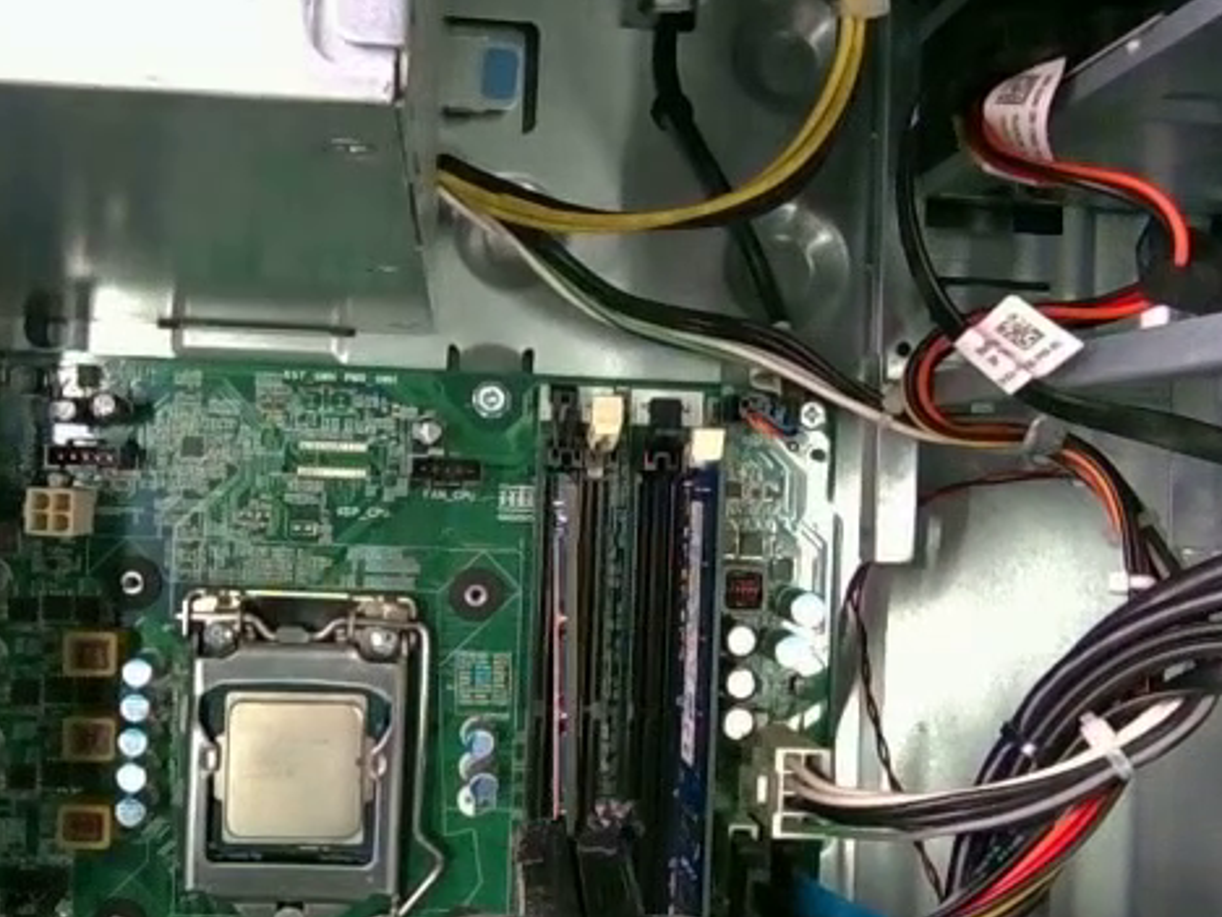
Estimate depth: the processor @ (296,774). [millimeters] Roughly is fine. 222 mm.
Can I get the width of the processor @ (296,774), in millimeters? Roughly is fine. 32 mm.
